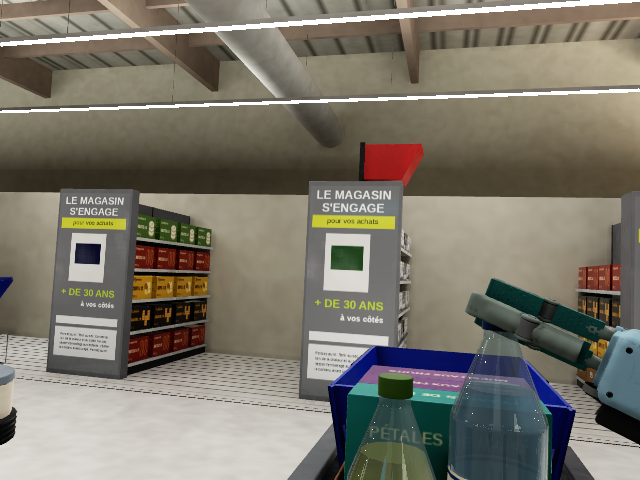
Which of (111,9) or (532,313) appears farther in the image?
(111,9)

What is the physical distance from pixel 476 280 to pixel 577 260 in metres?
1.283

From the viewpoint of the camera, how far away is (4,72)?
1661.9cm

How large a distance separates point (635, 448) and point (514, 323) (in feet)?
15.294

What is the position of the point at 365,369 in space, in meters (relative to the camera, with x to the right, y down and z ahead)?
(0.090, 0.256, 1.037)

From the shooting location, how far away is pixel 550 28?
13.873 m

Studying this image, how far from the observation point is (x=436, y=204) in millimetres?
7254

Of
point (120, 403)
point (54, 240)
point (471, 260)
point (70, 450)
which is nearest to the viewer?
point (70, 450)

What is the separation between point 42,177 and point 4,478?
1764.2 centimetres

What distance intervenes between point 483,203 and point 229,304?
12.883 ft

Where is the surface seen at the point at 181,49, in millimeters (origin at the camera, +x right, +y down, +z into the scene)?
(-3867, -5319, 14666)

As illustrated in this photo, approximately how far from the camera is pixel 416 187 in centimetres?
1529.6

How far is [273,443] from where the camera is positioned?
12.625 ft

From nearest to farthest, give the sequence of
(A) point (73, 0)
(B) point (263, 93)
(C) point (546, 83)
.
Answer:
(A) point (73, 0) → (C) point (546, 83) → (B) point (263, 93)

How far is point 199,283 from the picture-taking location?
25.051 feet

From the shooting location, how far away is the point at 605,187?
46.290 ft

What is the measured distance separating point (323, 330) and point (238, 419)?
1246 millimetres

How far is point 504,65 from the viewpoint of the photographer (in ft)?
49.098

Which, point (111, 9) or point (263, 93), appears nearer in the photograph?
point (111, 9)

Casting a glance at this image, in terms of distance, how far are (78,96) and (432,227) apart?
15623 mm

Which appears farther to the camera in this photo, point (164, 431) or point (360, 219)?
point (360, 219)

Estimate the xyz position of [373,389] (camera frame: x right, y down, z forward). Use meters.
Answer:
(0.056, 0.156, 0.547)

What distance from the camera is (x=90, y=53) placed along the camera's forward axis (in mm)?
16942
